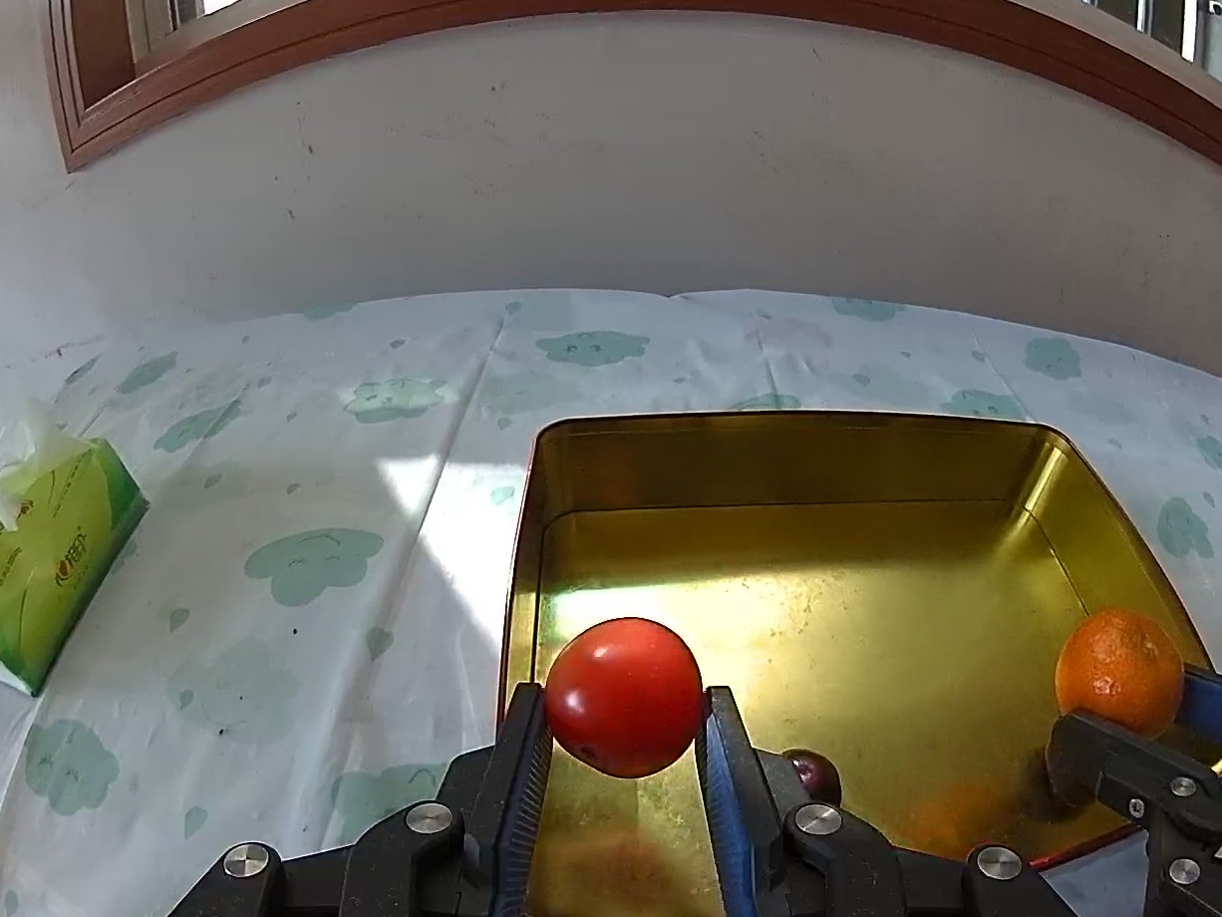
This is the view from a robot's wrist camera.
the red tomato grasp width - 3 cm
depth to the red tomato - 10 cm
